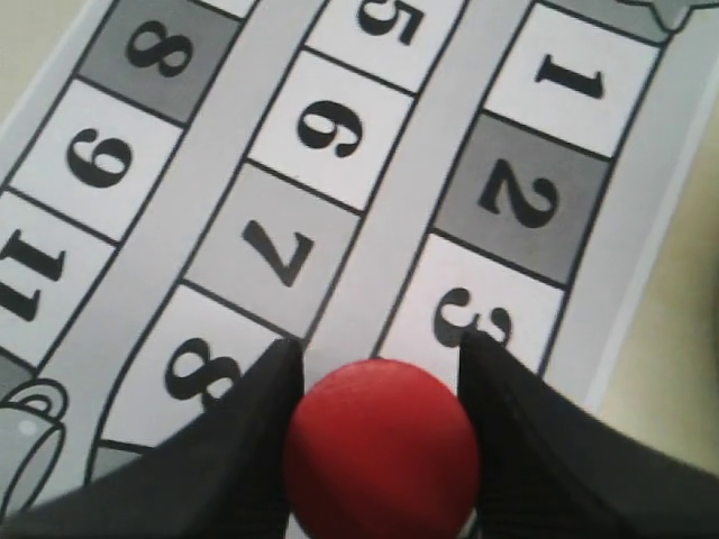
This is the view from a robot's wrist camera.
true distance the surface at (649, 308) to the surface at (481, 326) (cm) = 5.0
the surface at (24, 419) depth (cm) = 17.0
point-to-point distance the surface at (24, 419)–the surface at (154, 38) (cm) = 13.5
